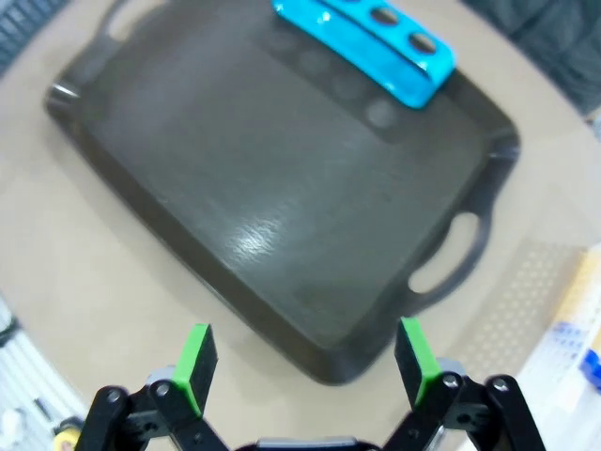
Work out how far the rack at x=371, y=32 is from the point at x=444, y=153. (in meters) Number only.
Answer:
0.124
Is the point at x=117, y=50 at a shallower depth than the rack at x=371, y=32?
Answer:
No
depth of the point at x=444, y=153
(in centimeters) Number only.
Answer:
28.3
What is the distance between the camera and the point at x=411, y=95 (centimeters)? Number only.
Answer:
26.6
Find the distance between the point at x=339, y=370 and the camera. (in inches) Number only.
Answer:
9.6
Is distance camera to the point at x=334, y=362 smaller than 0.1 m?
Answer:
No
